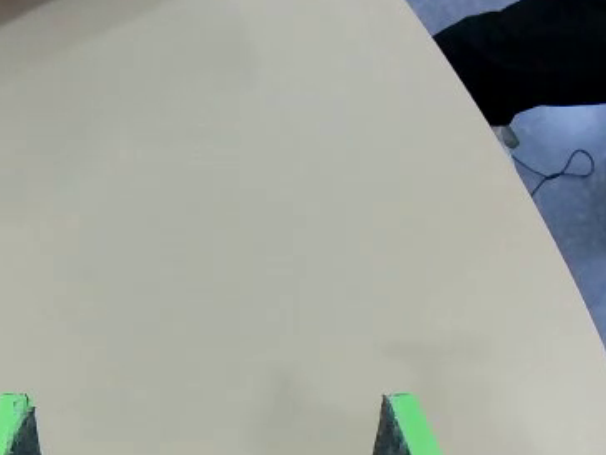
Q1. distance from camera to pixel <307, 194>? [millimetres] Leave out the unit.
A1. 461

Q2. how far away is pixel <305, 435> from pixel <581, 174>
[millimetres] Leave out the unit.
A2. 1536

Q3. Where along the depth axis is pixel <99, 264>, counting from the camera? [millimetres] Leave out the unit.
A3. 399

